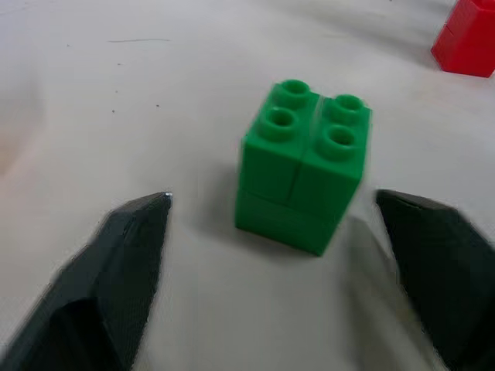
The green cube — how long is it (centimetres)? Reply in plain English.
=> I'd say 5.0 centimetres.
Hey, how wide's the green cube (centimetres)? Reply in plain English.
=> Close to 3.2 centimetres.
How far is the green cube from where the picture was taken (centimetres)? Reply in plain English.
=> Approximately 8.2 centimetres.
